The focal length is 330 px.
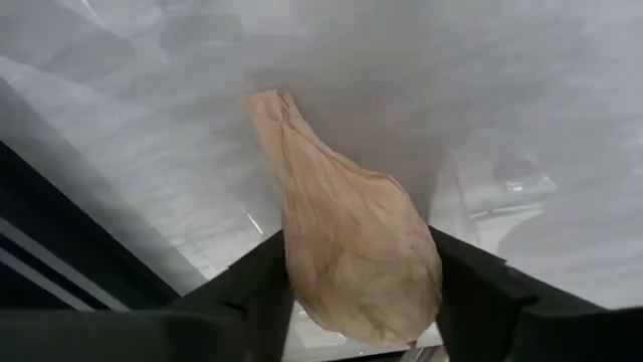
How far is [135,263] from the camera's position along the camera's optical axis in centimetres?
13.2

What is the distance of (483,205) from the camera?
11.6 centimetres

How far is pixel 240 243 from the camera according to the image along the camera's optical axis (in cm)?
13.5

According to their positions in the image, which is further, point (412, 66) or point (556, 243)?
point (556, 243)

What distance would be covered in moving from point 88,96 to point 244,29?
0.174 feet

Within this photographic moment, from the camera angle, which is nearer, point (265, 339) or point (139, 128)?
point (265, 339)

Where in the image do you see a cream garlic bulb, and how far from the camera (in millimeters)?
[352,255], 73 millimeters

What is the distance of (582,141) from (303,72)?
87 millimetres

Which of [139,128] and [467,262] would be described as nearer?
[467,262]

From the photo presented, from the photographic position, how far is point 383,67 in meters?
0.088

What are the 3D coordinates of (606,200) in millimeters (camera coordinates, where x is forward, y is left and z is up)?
(112, -99, -6)

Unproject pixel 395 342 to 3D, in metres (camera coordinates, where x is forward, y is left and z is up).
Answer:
(0.076, -0.017, -0.037)

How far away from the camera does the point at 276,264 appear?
0.246ft

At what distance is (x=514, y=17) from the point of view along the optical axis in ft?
0.257

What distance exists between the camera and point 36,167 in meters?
0.107

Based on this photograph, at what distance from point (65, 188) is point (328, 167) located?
97 mm

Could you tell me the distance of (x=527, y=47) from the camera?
8.3cm

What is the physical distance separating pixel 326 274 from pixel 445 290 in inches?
1.20
